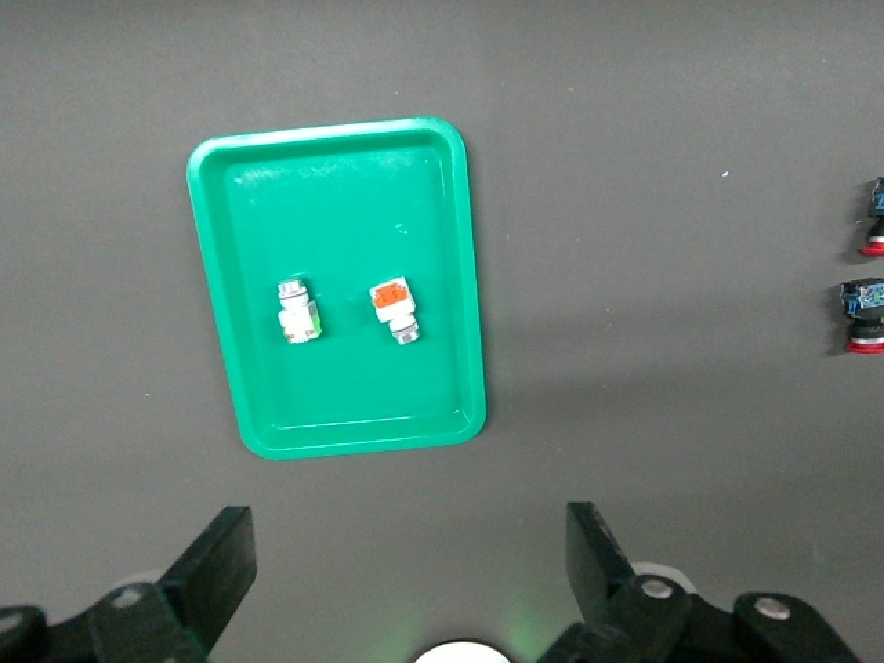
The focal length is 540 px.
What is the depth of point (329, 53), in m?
0.499
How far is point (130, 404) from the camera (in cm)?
58.7
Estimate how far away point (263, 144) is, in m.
0.500
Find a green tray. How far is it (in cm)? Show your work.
Location: (348, 207)
Edges: (323, 127), (351, 452)
Apparent span = √((351 − 323)² + (452 − 127)²) = 326 px
Actual span ≈ 33.0 cm
Depth = focal length × actual span / apparent span = 540 × 33.0 / 326 = 54.7 cm
